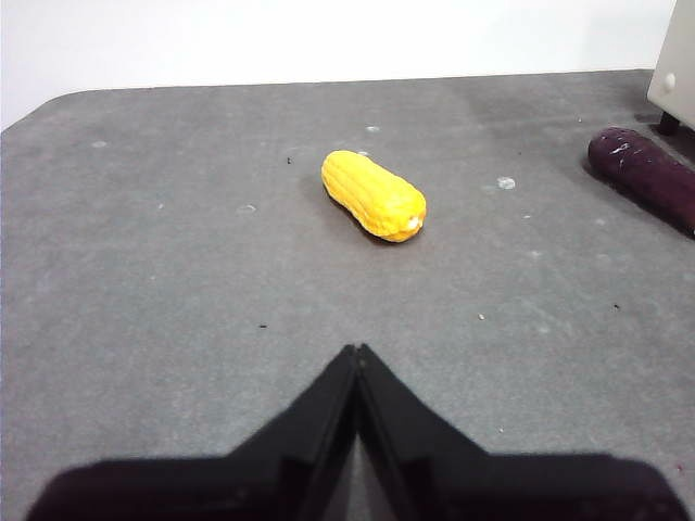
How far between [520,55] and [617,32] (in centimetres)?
13.9

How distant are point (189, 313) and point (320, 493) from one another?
0.253 m

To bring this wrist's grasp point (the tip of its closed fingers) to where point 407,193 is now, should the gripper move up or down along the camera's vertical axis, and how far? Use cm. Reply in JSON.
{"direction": "up", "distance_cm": 7.9}

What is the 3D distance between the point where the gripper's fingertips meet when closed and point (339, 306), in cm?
19.1

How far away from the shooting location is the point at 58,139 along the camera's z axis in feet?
1.823

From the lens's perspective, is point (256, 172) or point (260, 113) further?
point (260, 113)

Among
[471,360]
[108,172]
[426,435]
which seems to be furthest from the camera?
[108,172]

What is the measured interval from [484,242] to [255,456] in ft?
1.038

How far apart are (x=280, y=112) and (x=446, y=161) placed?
237 millimetres

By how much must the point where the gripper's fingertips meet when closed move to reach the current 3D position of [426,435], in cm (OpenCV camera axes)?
(1.1, 0.0, -4.0)

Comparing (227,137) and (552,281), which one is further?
(227,137)

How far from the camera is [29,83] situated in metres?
0.695

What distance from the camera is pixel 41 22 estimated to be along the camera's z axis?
65.3cm

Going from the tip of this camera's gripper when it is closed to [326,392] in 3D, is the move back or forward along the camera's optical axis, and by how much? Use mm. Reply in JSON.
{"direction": "back", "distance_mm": 22}

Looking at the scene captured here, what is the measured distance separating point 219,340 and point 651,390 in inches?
9.29

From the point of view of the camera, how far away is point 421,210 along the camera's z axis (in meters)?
0.357

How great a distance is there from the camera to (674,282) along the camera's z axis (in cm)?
32.7

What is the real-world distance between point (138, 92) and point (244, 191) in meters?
0.361

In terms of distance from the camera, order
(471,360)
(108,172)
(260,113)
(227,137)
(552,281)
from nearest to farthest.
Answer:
(471,360)
(552,281)
(108,172)
(227,137)
(260,113)

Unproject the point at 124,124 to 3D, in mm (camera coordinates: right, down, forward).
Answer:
(-276, -164, 591)

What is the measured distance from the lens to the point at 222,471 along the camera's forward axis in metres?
0.055

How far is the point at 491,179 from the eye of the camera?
1.490ft

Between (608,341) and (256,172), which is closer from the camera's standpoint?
(608,341)

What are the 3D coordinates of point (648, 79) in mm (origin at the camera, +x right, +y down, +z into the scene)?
(409, -254, 690)

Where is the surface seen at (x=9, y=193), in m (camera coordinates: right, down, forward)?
(-0.314, -0.061, 0.448)

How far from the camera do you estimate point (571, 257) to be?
352 mm

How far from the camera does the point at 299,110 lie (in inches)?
24.39
